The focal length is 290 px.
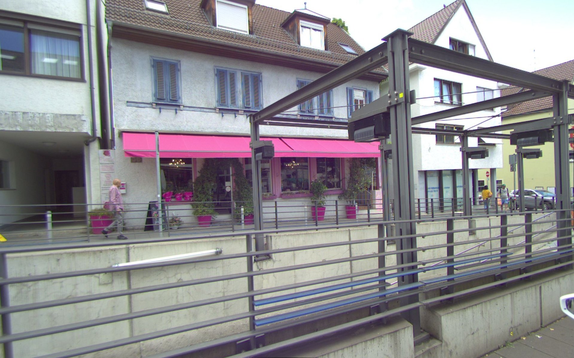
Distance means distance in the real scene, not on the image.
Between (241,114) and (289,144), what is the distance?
2381mm

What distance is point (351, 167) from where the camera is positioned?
14132 millimetres

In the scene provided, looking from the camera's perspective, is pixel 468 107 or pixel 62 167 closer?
pixel 468 107

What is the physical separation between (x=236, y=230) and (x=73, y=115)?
5.86 m

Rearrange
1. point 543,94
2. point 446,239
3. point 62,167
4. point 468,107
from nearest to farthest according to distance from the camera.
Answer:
point 543,94 → point 468,107 → point 446,239 → point 62,167

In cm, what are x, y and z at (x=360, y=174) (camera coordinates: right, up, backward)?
(350, 31, -1453)

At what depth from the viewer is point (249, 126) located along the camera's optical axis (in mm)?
4826

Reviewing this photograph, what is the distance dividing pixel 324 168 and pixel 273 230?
7.35 meters

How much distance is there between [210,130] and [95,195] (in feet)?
14.5

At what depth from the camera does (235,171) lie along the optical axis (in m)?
12.0

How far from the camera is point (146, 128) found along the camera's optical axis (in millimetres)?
10218

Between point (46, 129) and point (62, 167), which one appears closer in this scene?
point (46, 129)

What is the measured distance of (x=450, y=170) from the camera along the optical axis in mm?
19256

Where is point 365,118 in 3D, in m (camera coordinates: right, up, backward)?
(0.64, 0.50, -2.47)

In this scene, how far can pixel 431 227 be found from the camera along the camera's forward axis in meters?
6.94

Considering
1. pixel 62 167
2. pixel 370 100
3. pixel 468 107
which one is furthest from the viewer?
pixel 62 167

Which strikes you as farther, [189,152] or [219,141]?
[219,141]

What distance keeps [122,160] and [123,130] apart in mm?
971

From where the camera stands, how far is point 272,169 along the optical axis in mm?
12881

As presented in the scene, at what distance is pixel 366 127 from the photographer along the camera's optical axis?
2469mm

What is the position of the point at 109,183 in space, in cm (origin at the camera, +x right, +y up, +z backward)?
(-519, -7, -851)

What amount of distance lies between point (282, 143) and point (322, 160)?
5467 millimetres

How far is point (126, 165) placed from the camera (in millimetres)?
10171
